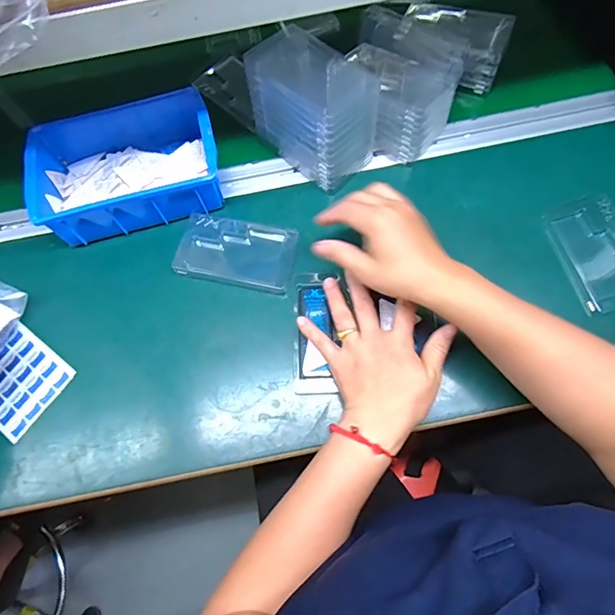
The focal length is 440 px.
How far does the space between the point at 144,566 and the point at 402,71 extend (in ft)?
4.378

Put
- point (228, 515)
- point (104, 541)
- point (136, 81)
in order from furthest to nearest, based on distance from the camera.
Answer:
point (228, 515)
point (104, 541)
point (136, 81)

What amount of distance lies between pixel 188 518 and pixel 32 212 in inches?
44.49

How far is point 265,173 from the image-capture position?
535mm

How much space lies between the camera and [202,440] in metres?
0.434

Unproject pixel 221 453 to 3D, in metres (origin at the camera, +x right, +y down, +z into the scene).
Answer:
(-0.084, 0.142, 0.428)

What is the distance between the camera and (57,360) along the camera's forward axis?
46.8cm

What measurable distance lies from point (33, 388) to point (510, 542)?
456 mm

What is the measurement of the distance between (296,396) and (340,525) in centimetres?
12.6

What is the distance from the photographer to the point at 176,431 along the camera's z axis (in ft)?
1.444

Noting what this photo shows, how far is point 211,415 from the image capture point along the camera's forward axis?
17.42 inches

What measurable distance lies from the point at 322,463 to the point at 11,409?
1.077 ft

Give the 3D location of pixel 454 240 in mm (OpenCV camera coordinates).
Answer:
(166, -76, 497)

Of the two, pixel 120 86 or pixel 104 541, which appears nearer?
pixel 120 86

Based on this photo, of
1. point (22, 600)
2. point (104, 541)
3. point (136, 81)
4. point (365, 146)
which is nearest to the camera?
point (365, 146)

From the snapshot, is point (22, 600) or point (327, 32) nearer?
point (327, 32)

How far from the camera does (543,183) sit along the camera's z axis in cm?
49.2

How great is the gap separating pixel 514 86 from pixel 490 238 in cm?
33.7

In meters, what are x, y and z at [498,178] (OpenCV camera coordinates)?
(0.215, -0.145, 0.493)

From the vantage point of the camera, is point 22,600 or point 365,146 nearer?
point 365,146

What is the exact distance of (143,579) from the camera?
119.8cm

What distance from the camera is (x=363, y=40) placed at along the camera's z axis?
0.517 m

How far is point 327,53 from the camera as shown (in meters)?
0.460
